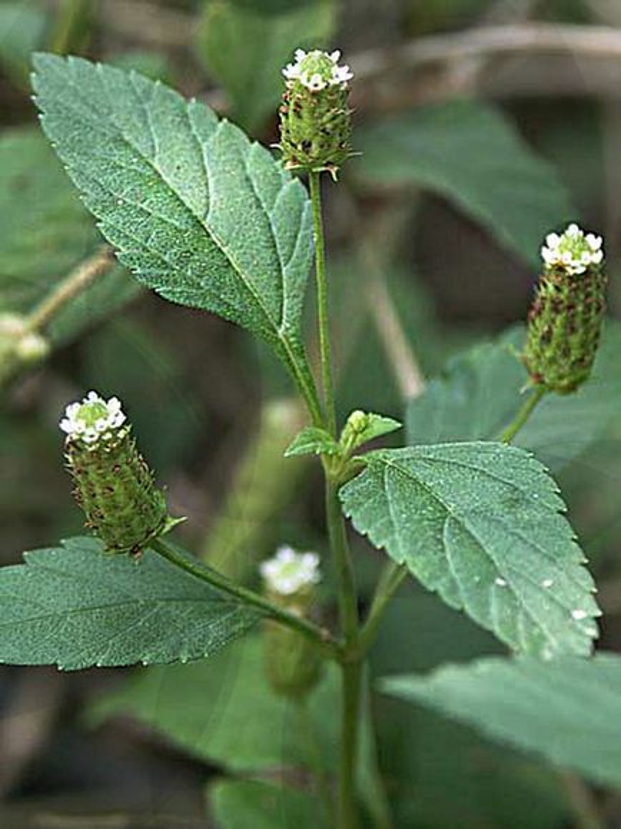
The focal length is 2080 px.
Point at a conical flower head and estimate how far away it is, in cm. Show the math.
Pixel: (567, 311)
Edge pixels: (554, 391), (577, 225)
Span in pixels = √((577 − 554)² + (391 − 225)²) = 168 px
True span ≈ 1.9 cm
Distance = focal length × true span / span in pixels = 2080 × 1.9 / 168 = 23.5 cm
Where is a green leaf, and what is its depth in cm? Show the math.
Pixel: (183, 198)
Edge pixels: (40, 55), (315, 398)
Span in pixels = √((315 − 40)² + (398 − 55)²) = 440 px
True span ≈ 5.2 cm
Distance = focal length × true span / span in pixels = 2080 × 5.2 / 440 = 24.6 cm
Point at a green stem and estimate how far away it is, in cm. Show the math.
Pixel: (324, 304)
Edge pixels: (315, 172), (332, 433)
Span in pixels = √((332 − 315)² + (433 − 172)²) = 262 px
True span ≈ 3.0 cm
Distance = focal length × true span / span in pixels = 2080 × 3.0 / 262 = 23.8 cm
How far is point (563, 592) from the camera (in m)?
0.216
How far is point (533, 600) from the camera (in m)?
0.215
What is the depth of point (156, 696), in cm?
33.0
